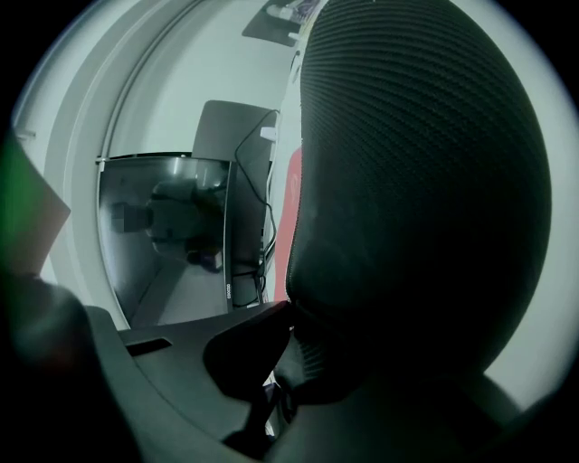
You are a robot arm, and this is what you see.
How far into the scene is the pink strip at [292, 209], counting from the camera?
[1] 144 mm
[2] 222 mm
2
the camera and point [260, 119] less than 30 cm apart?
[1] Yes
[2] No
2
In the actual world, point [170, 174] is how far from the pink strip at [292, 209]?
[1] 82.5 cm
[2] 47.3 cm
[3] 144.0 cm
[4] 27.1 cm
4
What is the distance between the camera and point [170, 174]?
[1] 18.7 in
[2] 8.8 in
2
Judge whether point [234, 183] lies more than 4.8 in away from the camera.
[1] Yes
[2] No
1
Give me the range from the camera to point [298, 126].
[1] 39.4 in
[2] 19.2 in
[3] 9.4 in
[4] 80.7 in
3
